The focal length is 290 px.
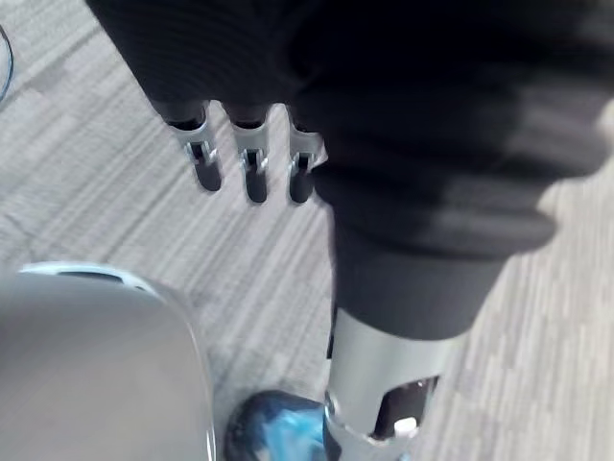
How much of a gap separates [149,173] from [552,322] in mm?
1467

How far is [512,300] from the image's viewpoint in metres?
1.050

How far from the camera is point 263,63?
6.5 cm

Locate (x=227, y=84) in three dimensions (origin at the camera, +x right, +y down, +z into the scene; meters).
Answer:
(-0.023, -0.040, 0.076)

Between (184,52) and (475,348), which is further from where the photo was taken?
(475,348)

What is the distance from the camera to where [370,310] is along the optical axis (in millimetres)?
72

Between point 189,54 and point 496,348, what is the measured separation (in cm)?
115.3

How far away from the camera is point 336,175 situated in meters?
0.066

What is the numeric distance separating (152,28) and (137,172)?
1.806 ft

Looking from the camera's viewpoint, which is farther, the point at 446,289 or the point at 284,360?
the point at 284,360

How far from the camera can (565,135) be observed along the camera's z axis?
53 mm

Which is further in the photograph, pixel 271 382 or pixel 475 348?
pixel 475 348

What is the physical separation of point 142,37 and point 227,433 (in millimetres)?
612

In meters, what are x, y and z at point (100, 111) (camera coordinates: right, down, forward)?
(-0.379, -0.227, 0.515)

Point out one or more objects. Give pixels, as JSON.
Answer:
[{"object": "bin", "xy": [273, 426]}]

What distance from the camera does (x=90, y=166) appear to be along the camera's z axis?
0.494m

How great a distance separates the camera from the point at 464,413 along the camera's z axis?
82.4 cm

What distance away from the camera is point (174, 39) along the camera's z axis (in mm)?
65
